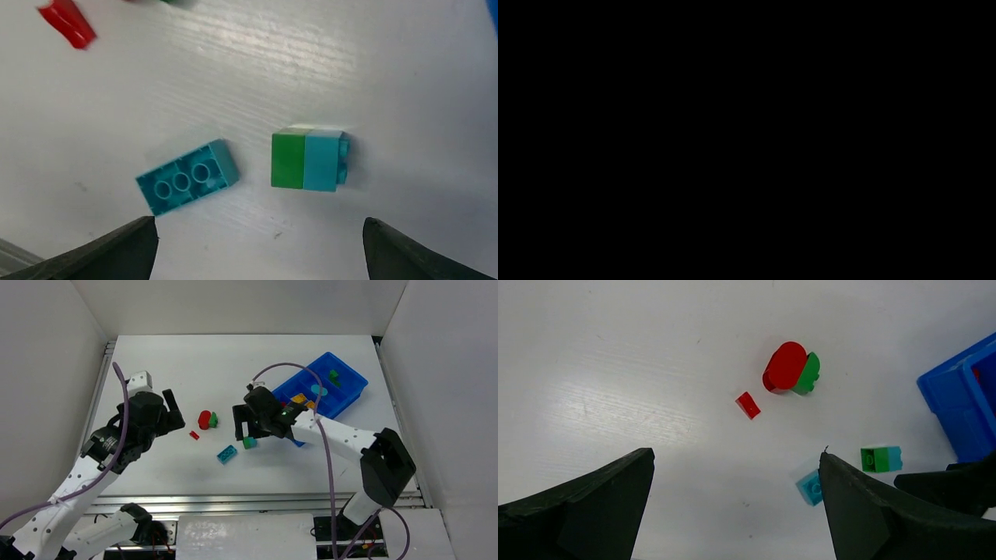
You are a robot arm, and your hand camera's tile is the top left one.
1. how far is the green-and-teal block near [308, 159] away from the gripper tips
Measure in m. No need to be exact.
0.07 m
2. How much more forward travel do the fingers need to be level with the teal brick near [187, 177]? Measure in m. No need to be exact.
0.08 m
3. Gripper needs to go left or right to reach the teal brick near [187, 177]?
left
